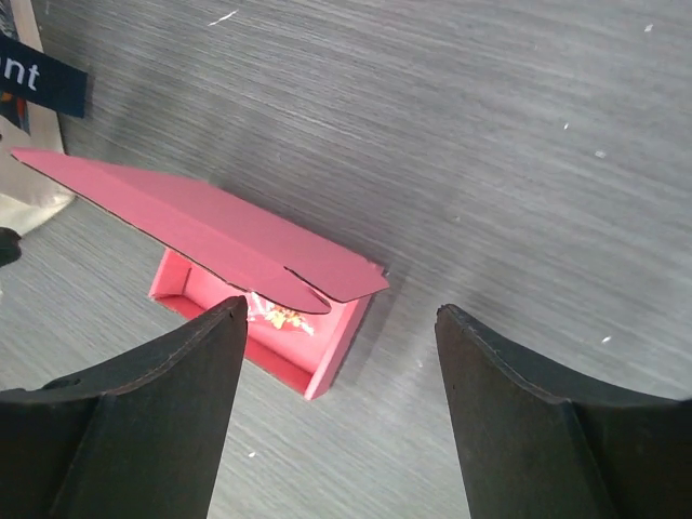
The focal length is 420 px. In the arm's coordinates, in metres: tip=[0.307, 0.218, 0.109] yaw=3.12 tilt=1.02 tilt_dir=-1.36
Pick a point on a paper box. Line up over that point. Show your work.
Paper box: at (229, 248)
Going straight down, the gripper lands at: (339, 310)
Error right in the picture ≈ -0.038 m
Error up in the picture ≈ 0.022 m
Picture right, in the arm's axes = (cos(yaw), sin(yaw)) = (cos(3.12), sin(3.12)) = (-1.000, 0.022)
Picture up, in the arm's axes = (-sin(yaw), cos(yaw)) = (-0.022, -1.000)
Move = error right × picture right + error up × picture up = -0.038 × (-1.000, 0.022) + 0.022 × (-0.022, -1.000) = (0.038, -0.023) m
Goal = tip + move = (0.307, 0.218) + (0.038, -0.023) = (0.345, 0.195) m
Length of the move = √(0.038² + (-0.023)²) = 0.044 m
Lined up to begin with (within 0.02 m)? 0.044 ≥ 0.02, so no
